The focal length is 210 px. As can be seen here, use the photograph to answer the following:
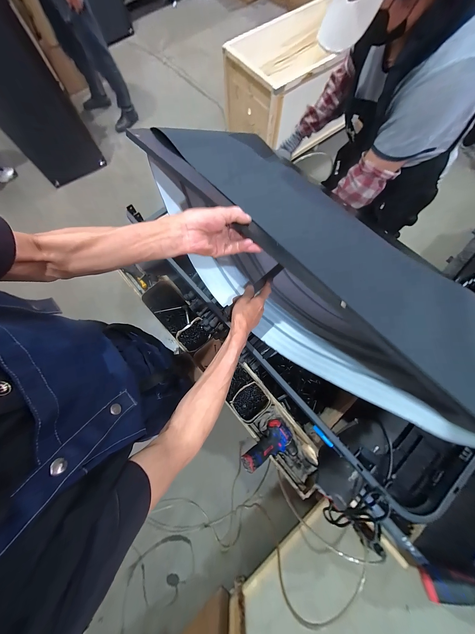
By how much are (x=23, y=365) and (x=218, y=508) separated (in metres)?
1.45

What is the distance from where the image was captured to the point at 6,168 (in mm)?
1722

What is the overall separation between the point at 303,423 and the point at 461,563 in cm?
45.7

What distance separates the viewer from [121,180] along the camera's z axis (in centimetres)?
205.0

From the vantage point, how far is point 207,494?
122.2 cm

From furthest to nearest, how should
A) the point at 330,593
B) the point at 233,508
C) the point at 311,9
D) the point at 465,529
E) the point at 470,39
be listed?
the point at 311,9 > the point at 233,508 > the point at 330,593 > the point at 465,529 > the point at 470,39

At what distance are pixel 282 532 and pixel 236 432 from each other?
1.780ft

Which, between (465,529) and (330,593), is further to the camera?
(330,593)

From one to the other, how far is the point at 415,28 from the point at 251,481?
5.767 ft

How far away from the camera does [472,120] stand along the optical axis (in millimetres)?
559

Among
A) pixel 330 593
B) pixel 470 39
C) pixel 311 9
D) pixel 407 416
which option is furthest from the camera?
pixel 311 9

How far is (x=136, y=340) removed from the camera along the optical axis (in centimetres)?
47.4

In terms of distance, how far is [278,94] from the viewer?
1.20 m

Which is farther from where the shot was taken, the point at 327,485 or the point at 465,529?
the point at 465,529

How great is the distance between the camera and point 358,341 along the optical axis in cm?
58.0

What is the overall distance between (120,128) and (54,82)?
1.931 feet

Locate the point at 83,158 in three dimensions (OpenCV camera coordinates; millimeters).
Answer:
(-1293, -1327, 1750)

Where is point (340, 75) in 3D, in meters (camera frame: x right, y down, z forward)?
(0.353, -0.827, 0.715)

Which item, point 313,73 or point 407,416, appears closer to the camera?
point 407,416

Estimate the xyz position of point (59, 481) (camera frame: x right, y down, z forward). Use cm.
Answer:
(-16.2, 15.0, 19.0)

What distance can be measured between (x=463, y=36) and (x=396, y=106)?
0.396 ft

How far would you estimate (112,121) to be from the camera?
1890 mm

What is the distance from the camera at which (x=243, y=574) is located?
3.717 feet
